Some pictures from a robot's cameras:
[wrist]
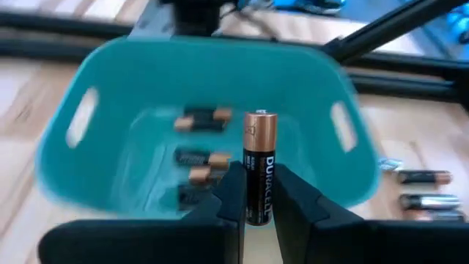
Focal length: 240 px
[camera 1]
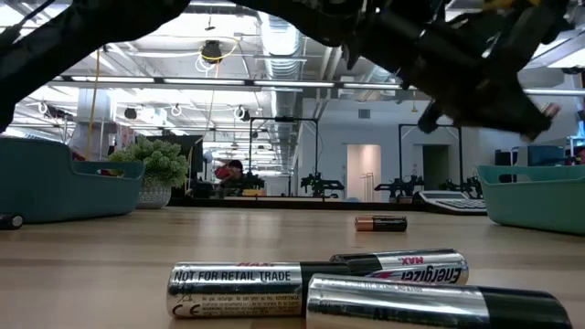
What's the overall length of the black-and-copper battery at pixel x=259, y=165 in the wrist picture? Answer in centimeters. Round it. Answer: 5 cm
